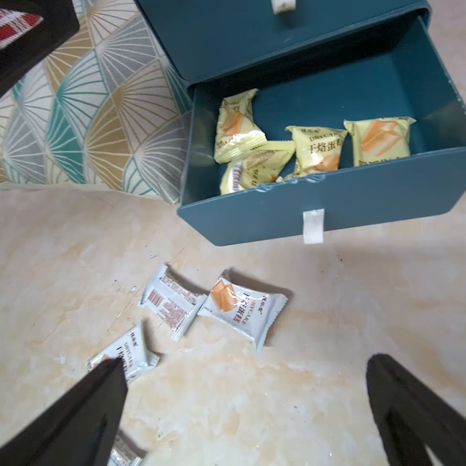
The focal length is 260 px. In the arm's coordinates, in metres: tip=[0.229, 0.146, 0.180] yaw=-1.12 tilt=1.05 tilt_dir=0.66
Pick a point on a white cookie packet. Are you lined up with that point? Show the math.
White cookie packet: at (244, 308)
Spot straight below the gripper: (306, 391)
Offset right in the image ≈ -0.052 m
Offset up in the image ≈ 0.069 m
Image right, in the arm's axes = (cos(yaw), sin(yaw)) = (cos(-1.12), sin(-1.12)) = (0.436, -0.900)
Image up, in the arm's axes = (-sin(yaw), cos(yaw)) = (0.900, 0.436)
Move = offset right · image right + offset up · image up = -0.052 · (0.436, -0.900) + 0.069 · (0.900, 0.436) = (0.039, 0.077) m
Target = tip + move = (0.229, 0.146) + (0.039, 0.077) = (0.268, 0.223) m
Distance to move = √(0.039² + 0.077²) = 0.086 m
Lined up (within 0.02 m)? 0.086 ≥ 0.02, so no
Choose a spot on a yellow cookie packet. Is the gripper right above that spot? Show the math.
Yellow cookie packet: at (257, 169)
Spot straight below the gripper: (306, 391)
Offset right in the image ≈ -0.010 m
Offset up in the image ≈ 0.151 m
Image right, in the arm's axes = (cos(yaw), sin(yaw)) = (cos(-1.12), sin(-1.12)) = (0.436, -0.900)
Image up, in the arm's axes = (-sin(yaw), cos(yaw)) = (0.900, 0.436)
Move = offset right · image right + offset up · image up = -0.010 · (0.436, -0.900) + 0.151 · (0.900, 0.436) = (0.132, 0.075) m
Target = tip + move = (0.229, 0.146) + (0.132, 0.075) = (0.361, 0.221) m
Distance to move = √(0.132² + 0.075²) = 0.152 m
Lined up (within 0.02 m)? 0.152 ≥ 0.02, so no
